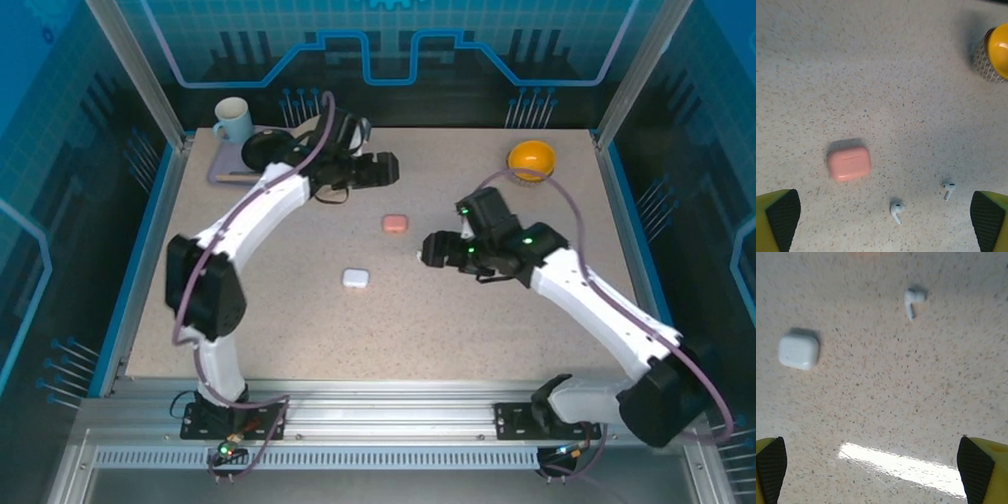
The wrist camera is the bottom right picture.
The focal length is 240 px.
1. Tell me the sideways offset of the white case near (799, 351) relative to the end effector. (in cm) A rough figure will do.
Left 9 cm.
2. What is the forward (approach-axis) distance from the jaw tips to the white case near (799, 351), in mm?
204 mm.
